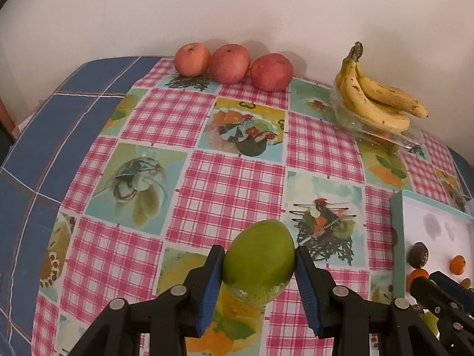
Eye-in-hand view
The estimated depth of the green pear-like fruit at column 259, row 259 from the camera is 9.5 centimeters.
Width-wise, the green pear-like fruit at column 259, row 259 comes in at 3.4 centimeters.
